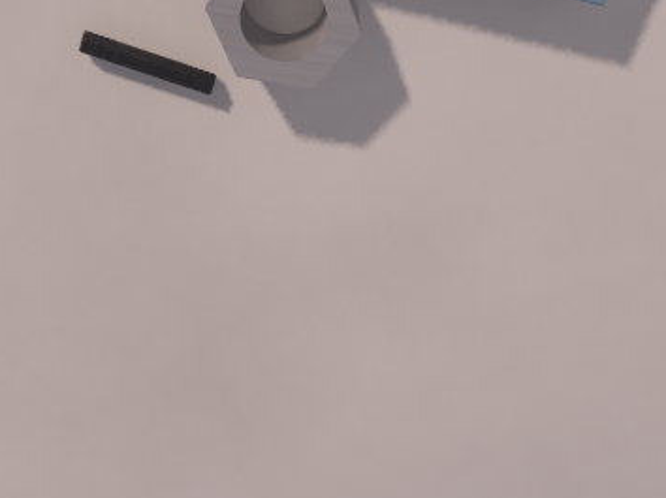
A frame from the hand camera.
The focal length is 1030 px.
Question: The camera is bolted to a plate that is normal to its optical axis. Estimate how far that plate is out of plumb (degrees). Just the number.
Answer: 56

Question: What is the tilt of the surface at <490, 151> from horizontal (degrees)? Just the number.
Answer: 0

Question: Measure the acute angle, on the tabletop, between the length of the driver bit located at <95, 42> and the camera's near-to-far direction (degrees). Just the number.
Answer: 68

